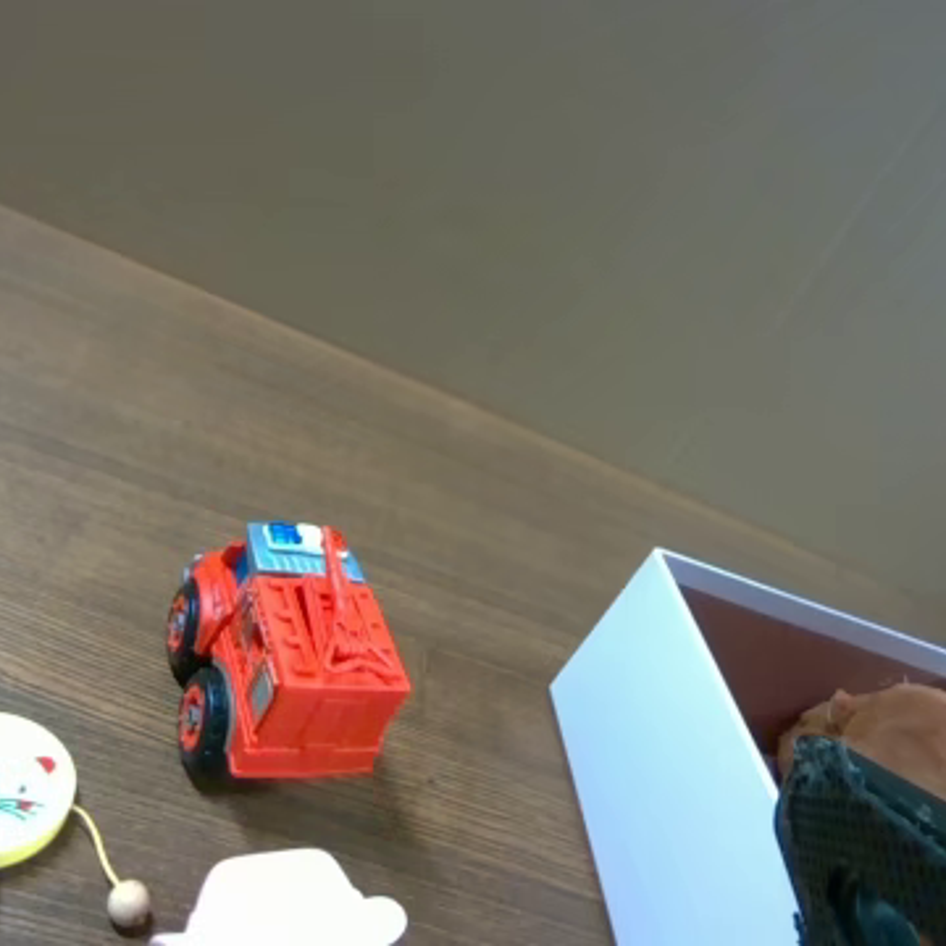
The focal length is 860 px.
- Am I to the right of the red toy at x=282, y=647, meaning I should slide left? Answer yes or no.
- Yes.
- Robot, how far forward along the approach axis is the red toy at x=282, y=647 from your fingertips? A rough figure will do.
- About 14 cm.
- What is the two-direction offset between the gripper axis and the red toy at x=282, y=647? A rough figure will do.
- Left by 3 cm; down by 9 cm.
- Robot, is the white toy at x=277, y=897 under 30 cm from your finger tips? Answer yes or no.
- Yes.
